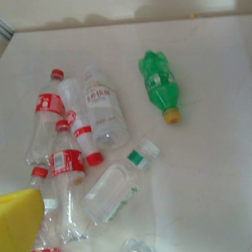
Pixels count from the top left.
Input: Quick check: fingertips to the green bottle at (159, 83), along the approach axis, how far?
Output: 32.9 centimetres.
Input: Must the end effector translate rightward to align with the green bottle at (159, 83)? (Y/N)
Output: Y
